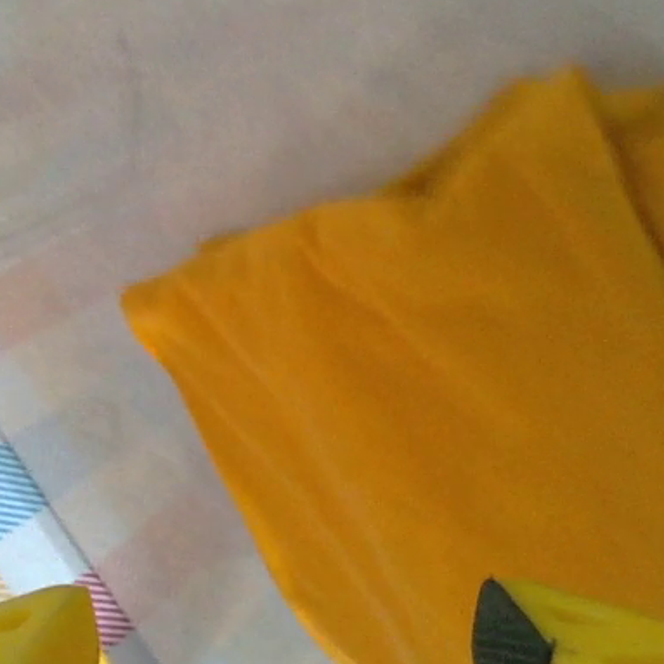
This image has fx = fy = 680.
remaining stroke from the gripper tips to the cloth @ (474, 371):
106mm.
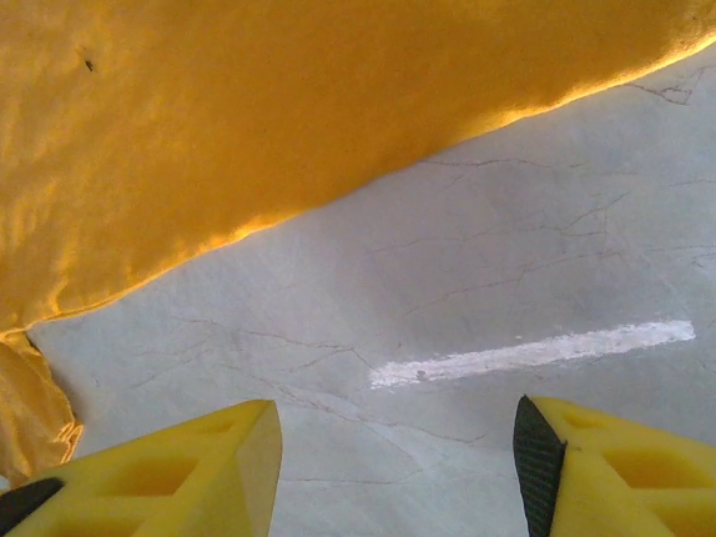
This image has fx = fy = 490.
remaining stroke from the gripper tips to the cloth @ (39, 431):
170mm.
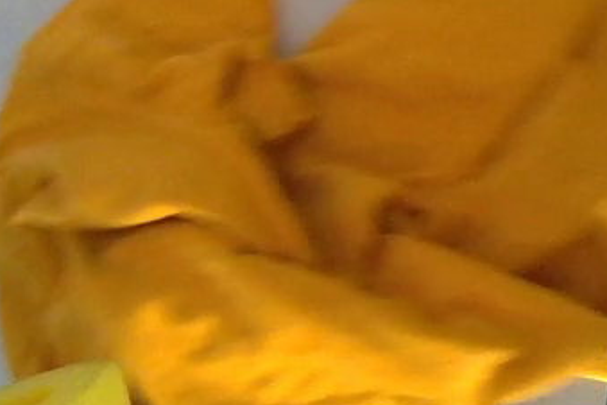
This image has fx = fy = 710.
remaining stroke from the gripper tips to the cloth @ (498, 189):
168mm.
